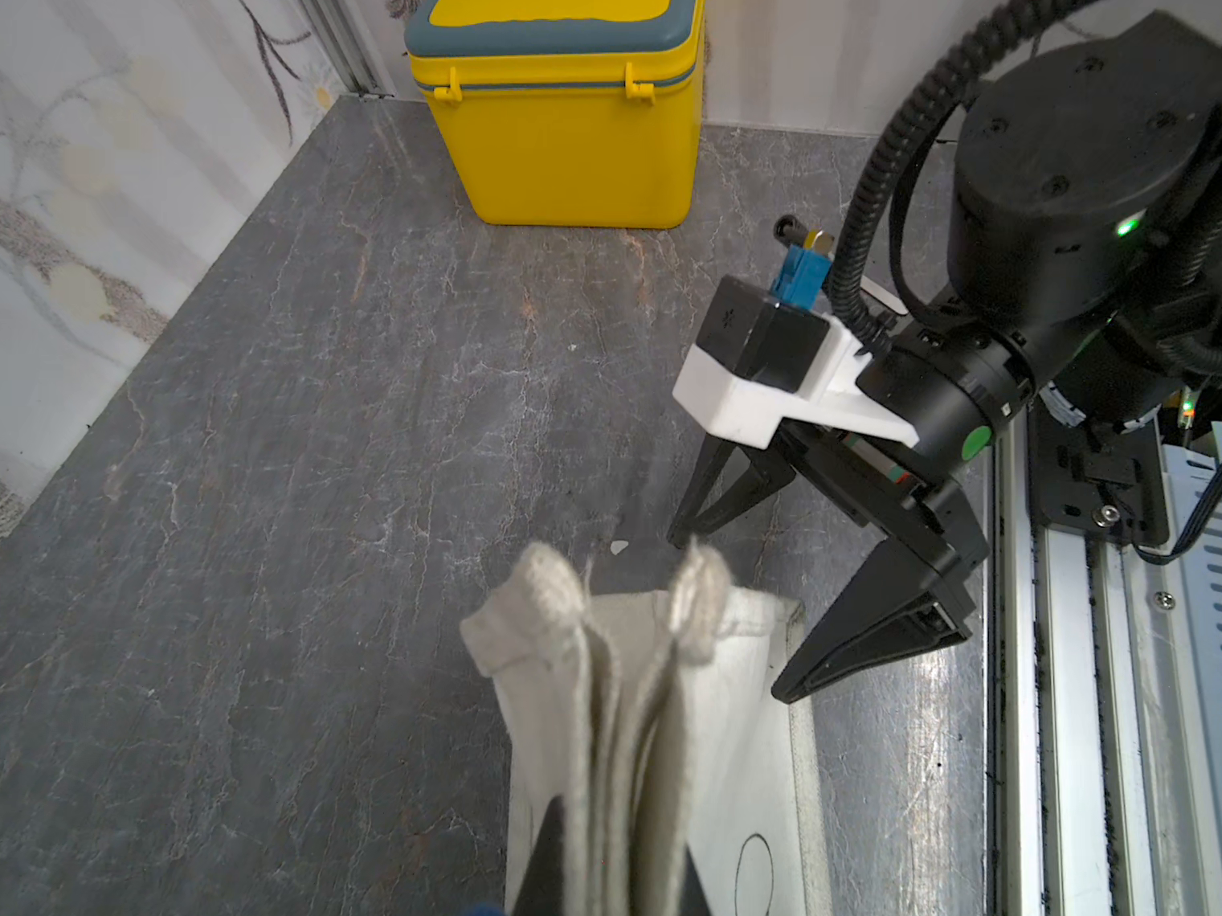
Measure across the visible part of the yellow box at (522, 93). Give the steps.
True size ≈ 19.6 cm
Edges: (422, 91), (701, 99)
Size in the image = √((701 - 422)² + (99 - 91)²) = 279 px
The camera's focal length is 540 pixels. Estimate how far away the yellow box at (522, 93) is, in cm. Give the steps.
Distance = focal length × true size / size in the image = 540 × 19.6 / 279 = 37.9 cm
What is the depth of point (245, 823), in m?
0.316
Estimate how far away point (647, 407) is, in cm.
39.5
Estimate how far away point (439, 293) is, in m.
0.461
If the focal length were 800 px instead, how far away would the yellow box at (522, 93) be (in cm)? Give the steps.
Distance = focal length × true size / size in the image = 800 × 19.6 / 279 = 56.2 cm
